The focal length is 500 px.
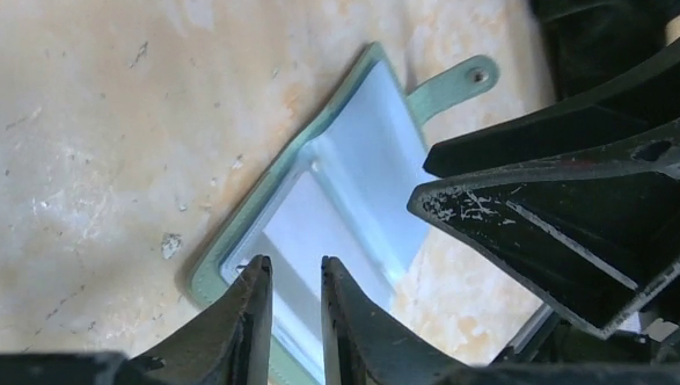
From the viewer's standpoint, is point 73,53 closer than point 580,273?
Yes

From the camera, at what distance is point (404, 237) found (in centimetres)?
27.1

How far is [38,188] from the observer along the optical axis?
0.14 meters

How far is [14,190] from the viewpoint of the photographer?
0.425ft

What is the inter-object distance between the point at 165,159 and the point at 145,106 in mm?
19

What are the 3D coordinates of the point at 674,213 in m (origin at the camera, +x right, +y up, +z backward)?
(0.101, -0.007, -0.161)

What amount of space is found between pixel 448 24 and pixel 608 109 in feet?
0.54

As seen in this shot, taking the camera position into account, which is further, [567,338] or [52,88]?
[567,338]

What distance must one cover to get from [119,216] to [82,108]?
0.04 meters

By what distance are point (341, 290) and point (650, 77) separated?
138 millimetres

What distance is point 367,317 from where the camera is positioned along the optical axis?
0.320 feet

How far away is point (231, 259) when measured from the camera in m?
0.18

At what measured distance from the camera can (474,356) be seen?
1.167 feet

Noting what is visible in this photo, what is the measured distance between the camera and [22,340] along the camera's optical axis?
13.1 cm

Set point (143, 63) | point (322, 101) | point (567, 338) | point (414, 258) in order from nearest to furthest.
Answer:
1. point (143, 63)
2. point (322, 101)
3. point (414, 258)
4. point (567, 338)

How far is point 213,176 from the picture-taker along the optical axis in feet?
0.60

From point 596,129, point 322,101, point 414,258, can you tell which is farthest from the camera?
point 414,258

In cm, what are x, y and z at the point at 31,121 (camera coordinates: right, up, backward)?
(-8.7, 2.0, -13.3)

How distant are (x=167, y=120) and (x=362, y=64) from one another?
11.5cm

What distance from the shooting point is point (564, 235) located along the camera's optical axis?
17.2 cm

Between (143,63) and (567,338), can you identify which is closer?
(143,63)

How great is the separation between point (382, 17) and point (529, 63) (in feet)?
0.72

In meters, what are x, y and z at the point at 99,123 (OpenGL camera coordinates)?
(-0.075, 0.021, -0.149)
